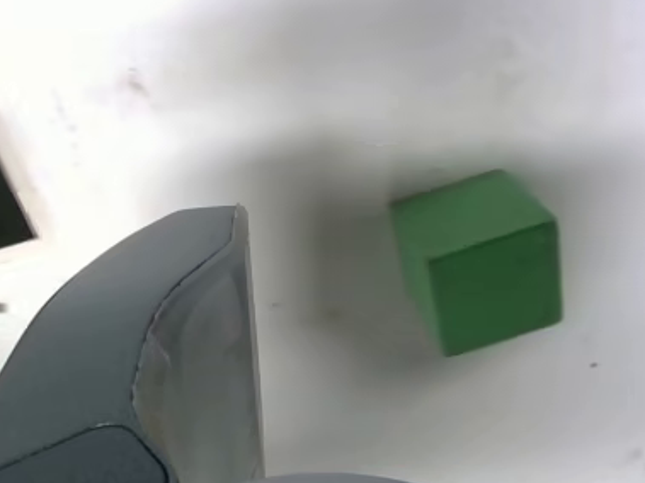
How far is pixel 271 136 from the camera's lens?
0.214 m

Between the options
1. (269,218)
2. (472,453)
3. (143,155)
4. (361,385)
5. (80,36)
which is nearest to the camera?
(80,36)

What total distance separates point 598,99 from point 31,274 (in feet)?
0.653

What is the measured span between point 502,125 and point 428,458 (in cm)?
15.5

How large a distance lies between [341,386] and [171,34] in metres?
0.153

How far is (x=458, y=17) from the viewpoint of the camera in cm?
20.9

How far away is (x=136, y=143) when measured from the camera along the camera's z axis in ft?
0.674

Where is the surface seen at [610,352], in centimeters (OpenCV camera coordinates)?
(12.0, 4.7, 29.2)

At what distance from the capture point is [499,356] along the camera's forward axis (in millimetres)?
281

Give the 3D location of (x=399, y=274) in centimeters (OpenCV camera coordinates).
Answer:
(2.8, 1.2, 25.0)

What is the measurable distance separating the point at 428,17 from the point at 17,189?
0.138 m

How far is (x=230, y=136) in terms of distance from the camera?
211 mm

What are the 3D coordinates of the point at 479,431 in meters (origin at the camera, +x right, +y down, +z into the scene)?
(0.069, 0.084, 0.301)

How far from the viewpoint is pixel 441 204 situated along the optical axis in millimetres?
227

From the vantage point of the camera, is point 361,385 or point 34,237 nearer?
point 34,237

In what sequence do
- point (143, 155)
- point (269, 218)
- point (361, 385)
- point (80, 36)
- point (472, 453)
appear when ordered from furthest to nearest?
1. point (472, 453)
2. point (361, 385)
3. point (269, 218)
4. point (143, 155)
5. point (80, 36)

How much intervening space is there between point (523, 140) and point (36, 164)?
0.525 ft

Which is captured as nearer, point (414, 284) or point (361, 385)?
point (414, 284)

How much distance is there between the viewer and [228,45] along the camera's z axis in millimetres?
198

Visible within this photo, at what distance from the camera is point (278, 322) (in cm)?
25.0

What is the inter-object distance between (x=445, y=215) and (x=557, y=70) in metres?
0.058

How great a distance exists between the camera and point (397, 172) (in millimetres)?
230

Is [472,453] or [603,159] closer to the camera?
[603,159]
